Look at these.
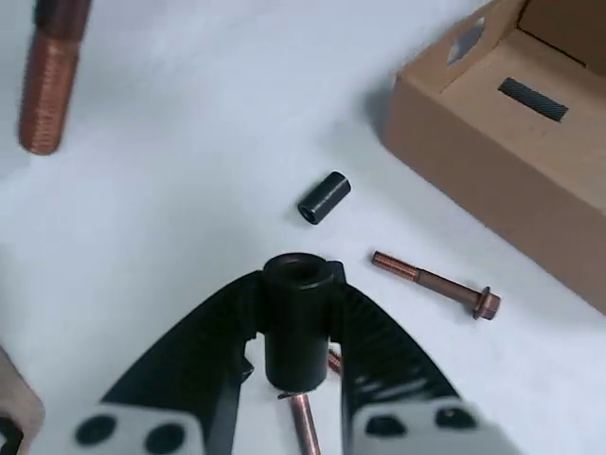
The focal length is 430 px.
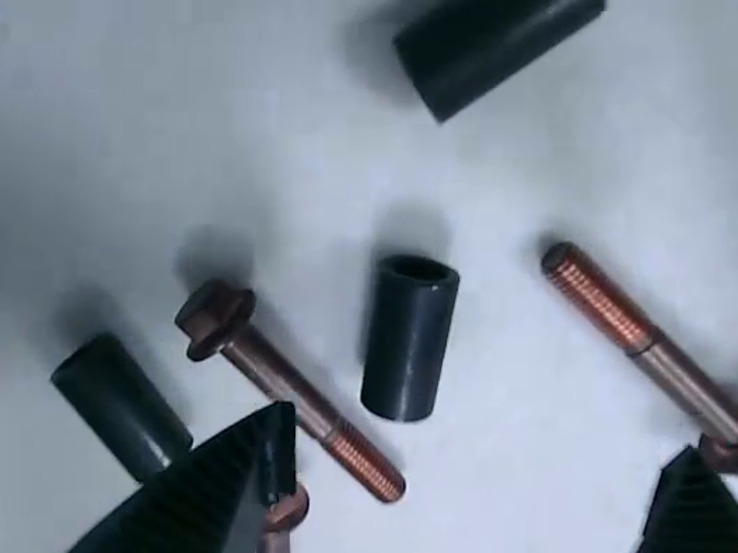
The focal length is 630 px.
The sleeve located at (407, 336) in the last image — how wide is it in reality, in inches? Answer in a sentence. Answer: It measures about 0.6 inches.
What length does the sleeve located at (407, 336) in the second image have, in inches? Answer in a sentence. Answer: I'd put the sleeve located at (407, 336) in the second image at 1.4 inches.
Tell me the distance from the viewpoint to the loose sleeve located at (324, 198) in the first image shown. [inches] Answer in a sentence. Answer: That's 10.4 inches.
